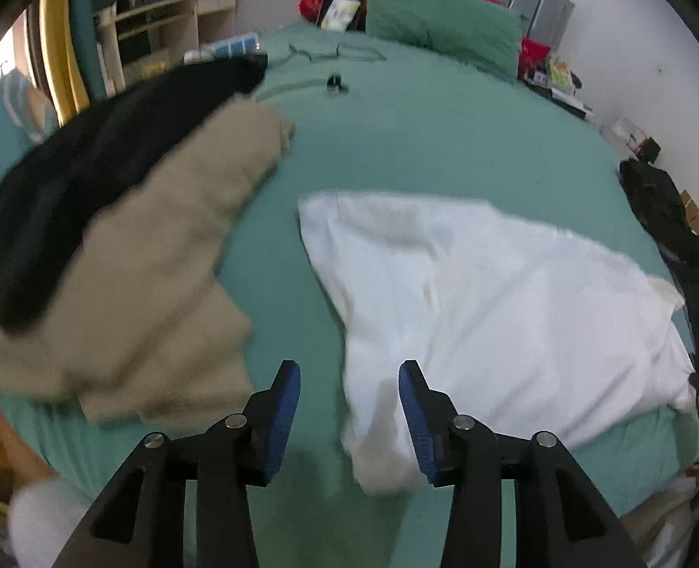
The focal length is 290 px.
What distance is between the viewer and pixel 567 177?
38.3 centimetres

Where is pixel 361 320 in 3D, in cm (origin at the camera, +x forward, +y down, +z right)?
(17.8, 2.2, 0.8)

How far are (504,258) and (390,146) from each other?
7.27 inches

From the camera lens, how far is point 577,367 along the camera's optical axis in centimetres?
17.4

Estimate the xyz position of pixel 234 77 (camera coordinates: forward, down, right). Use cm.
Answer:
(21.4, -20.5, -11.3)

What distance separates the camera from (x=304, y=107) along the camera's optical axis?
0.35 meters

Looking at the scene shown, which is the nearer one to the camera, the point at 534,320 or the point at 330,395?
the point at 330,395

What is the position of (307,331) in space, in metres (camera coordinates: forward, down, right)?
(0.180, 0.030, -0.026)

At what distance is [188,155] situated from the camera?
0.17 metres

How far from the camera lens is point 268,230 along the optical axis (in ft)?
0.72

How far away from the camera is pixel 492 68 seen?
0.77 m

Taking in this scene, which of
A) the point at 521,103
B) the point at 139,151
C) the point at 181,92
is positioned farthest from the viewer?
the point at 521,103

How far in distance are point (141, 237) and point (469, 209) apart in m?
0.26

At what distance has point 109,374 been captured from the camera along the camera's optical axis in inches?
3.85

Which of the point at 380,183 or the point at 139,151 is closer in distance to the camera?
the point at 139,151

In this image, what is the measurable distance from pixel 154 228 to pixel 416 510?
0.733ft

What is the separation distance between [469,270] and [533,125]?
1.933 ft

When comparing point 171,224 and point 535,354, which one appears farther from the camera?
point 535,354

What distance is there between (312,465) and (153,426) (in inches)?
3.90

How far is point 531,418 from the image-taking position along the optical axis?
15.5 centimetres

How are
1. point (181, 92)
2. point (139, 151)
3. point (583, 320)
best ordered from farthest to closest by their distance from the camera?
point (583, 320) > point (181, 92) > point (139, 151)

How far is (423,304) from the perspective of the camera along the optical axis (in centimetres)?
19.3

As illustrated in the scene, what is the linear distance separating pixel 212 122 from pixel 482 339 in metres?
0.27
